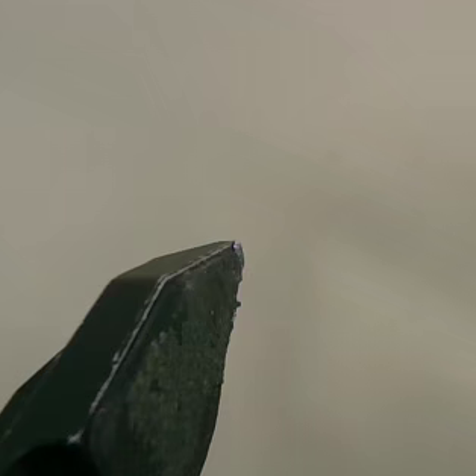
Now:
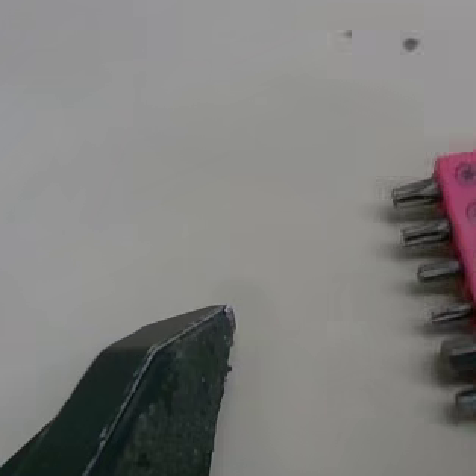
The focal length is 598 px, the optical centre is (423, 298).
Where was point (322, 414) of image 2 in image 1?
out of view
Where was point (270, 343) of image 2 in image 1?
out of view
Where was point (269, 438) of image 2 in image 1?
out of view
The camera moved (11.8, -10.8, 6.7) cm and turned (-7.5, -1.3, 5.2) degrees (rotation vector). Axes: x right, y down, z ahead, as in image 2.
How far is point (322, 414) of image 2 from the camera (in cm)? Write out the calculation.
Same point in image 1: out of view, so can't triangulate
Depth ≈ 10.5 cm
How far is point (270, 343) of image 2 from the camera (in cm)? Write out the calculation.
Same point in image 1: out of view, so can't triangulate
Depth ≈ 10.9 cm
